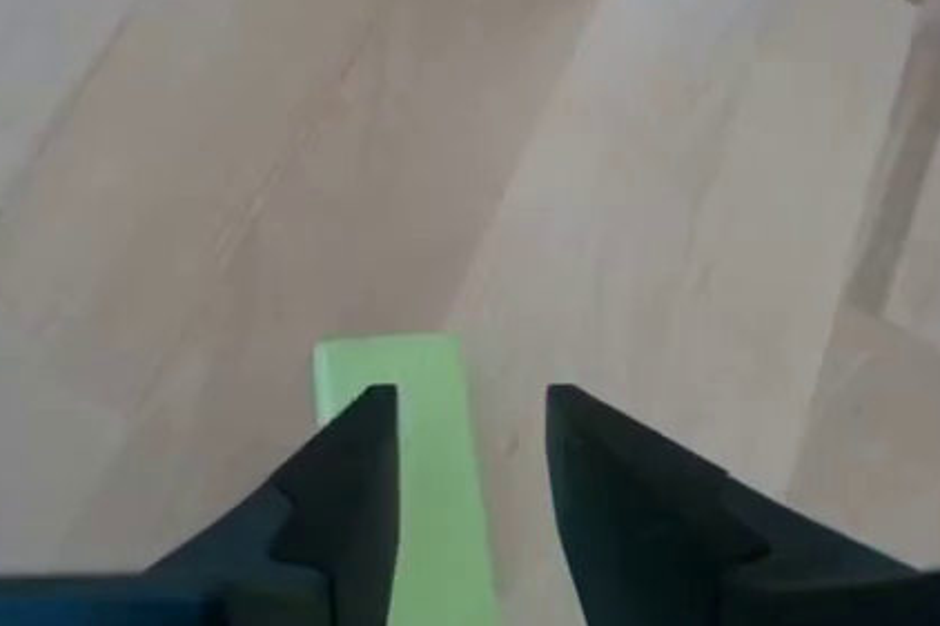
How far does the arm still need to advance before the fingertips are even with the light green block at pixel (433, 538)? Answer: 0.026 m
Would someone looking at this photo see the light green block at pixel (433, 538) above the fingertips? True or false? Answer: false
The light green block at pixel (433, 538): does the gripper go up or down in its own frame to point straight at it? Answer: down
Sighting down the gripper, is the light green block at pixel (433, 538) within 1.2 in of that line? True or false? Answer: false
